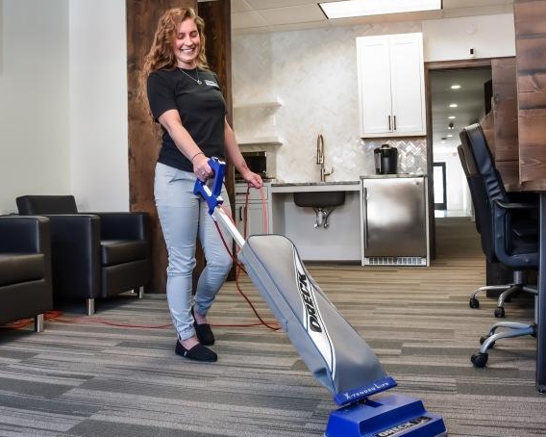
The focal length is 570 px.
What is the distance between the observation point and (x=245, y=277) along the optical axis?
4.99 m

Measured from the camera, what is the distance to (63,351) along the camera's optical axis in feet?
8.08

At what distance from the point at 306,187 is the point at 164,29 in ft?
11.7

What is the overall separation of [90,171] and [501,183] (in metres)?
3.18

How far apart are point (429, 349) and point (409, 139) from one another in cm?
382

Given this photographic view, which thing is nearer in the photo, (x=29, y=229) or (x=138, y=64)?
(x=29, y=229)

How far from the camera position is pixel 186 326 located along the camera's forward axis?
7.38 ft

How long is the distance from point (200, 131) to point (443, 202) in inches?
1056

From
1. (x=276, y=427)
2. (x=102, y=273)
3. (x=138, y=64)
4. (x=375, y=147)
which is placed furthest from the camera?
(x=375, y=147)

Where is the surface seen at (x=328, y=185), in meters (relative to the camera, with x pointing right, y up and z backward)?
(0.54, 0.32, -5.58)

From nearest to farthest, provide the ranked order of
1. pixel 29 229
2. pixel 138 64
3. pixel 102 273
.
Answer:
pixel 29 229
pixel 102 273
pixel 138 64

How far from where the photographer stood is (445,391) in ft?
6.07

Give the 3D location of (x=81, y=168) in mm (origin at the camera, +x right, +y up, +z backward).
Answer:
(-1506, 389, -4464)

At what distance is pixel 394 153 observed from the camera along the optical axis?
18.5 feet

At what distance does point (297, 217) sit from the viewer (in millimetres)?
6165

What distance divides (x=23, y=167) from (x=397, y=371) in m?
3.10

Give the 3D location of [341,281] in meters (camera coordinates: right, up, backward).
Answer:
(0.55, -0.51, -4.60)

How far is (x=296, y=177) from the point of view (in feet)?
20.4

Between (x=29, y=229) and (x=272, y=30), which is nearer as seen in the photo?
(x=29, y=229)

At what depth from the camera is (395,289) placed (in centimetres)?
410

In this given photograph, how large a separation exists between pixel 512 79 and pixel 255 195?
3129mm

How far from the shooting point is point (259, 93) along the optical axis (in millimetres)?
6292

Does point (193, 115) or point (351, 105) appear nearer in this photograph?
point (193, 115)
